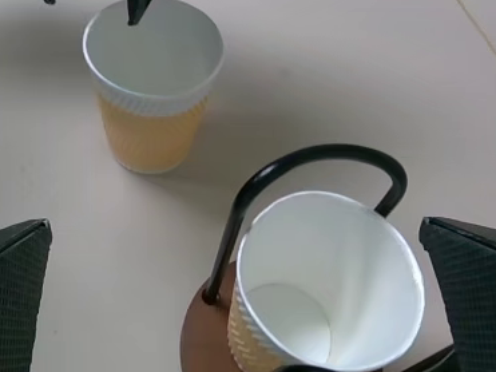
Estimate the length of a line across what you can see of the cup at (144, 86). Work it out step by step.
True span ≈ 6.9 cm
Opposite edges: (97, 99), (221, 65)
Span in pixels = sqrt((221 - 97)^2 + (99 - 65)^2) = 129 px
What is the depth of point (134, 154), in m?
0.320
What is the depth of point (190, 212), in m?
0.327
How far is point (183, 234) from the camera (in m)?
0.319
